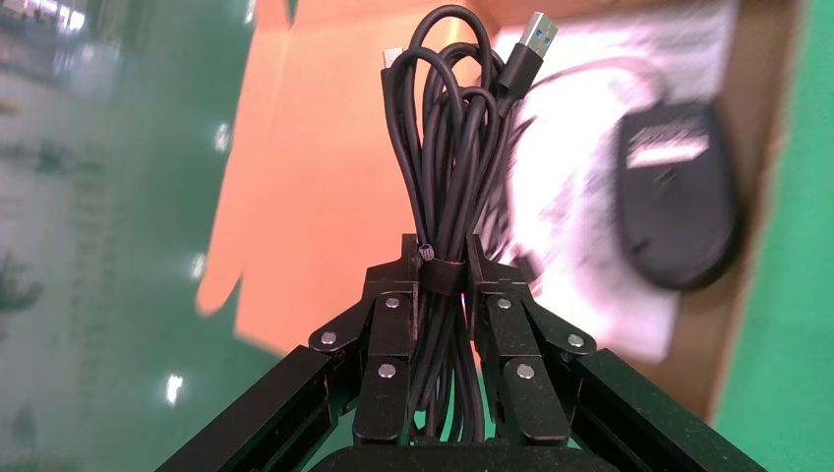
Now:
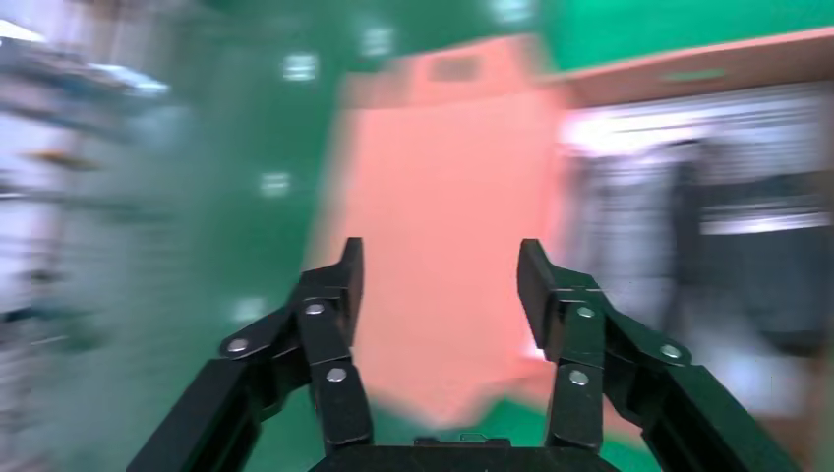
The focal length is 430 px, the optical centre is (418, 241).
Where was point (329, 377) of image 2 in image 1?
on the gripper
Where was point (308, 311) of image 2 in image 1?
on the gripper
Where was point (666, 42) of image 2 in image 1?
out of view
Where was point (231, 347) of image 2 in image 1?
on the gripper
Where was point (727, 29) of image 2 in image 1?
out of view
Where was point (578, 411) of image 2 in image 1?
on the gripper
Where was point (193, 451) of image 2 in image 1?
on the gripper
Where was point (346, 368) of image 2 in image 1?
on the gripper
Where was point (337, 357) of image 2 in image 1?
on the gripper
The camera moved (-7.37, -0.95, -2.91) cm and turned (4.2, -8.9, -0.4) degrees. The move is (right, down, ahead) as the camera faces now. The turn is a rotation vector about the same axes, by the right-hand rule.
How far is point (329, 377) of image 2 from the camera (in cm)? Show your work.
Match in image 1: it moves with the camera, so can't triangulate
Depth ≈ 9.2 cm
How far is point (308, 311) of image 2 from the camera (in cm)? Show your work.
Match in image 1: it moves with the camera, so can't triangulate
Depth ≈ 11.6 cm
